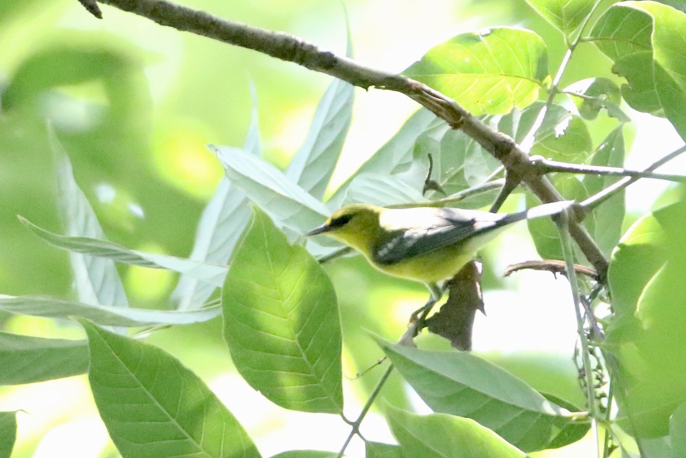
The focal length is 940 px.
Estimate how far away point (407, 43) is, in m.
0.58
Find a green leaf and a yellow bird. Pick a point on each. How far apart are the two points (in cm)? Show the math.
Green leaf: at (219, 228), depth ≈ 38.2 cm
Yellow bird: at (422, 235), depth ≈ 40.8 cm
Gap in the image plane ≈ 8.5 cm
Depth gap = 40.8 - 38.2 = 2.6 cm
Straight-line distance = √(gap in the image plane² + depth gap²) = √(8.5² + 2.6²) = 8.9 cm
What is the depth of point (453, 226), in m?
0.39
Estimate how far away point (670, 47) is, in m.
0.27
